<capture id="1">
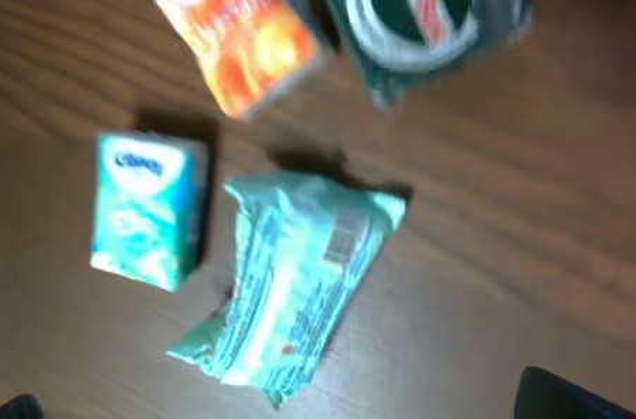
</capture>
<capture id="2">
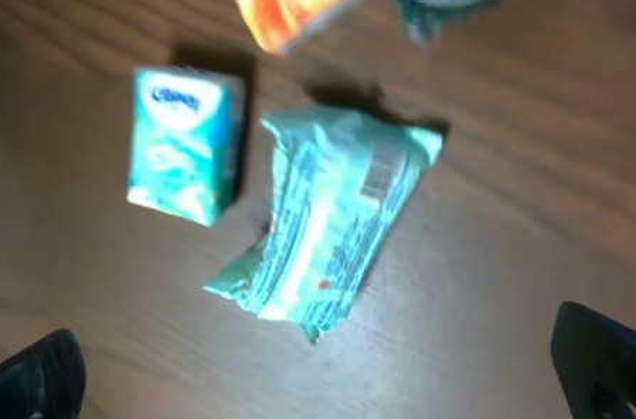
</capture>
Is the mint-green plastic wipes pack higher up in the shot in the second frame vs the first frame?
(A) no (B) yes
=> (B) yes
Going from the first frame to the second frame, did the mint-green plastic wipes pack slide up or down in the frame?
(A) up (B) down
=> (A) up
